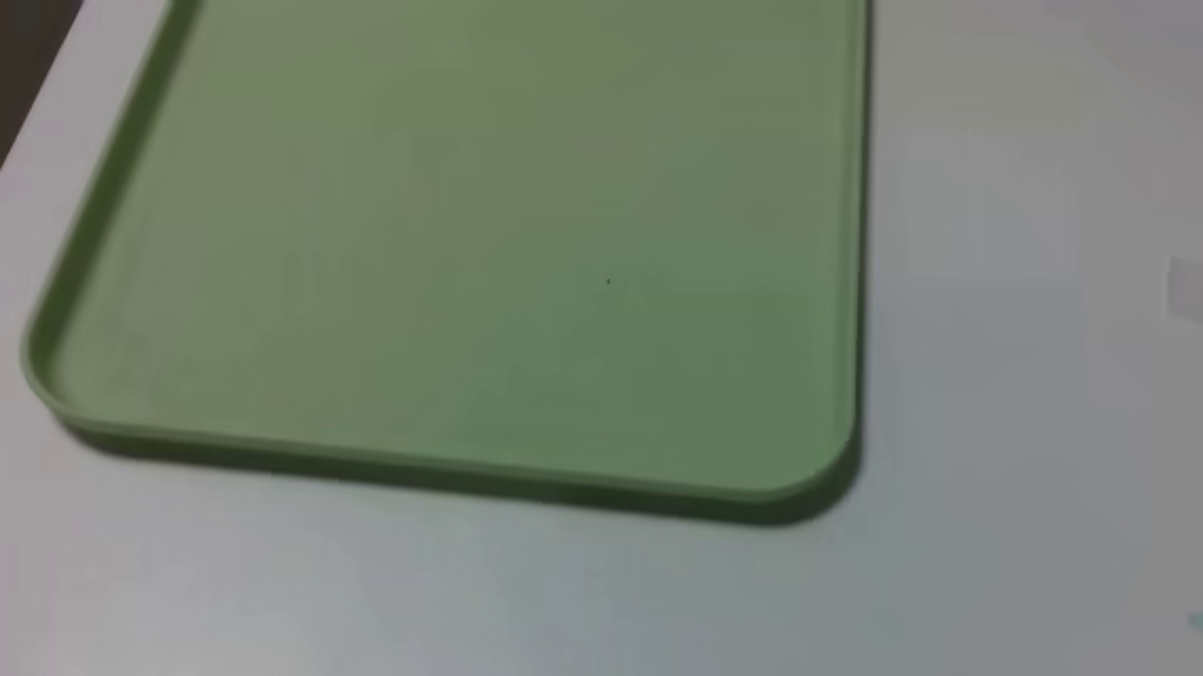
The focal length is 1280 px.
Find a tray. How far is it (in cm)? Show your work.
Pixel: (464, 232)
Endpoints: (69, 239), (861, 263)
Size in pixels = √((861 - 69)² + (263 - 239)²) = 792 px
True size ≈ 26.9 cm
Depth = focal length · true size / size in pixels = 1280 · 26.9 / 792 = 43.5 cm
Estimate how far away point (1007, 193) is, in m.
0.482
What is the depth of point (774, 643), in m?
0.383
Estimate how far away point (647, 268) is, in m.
0.450
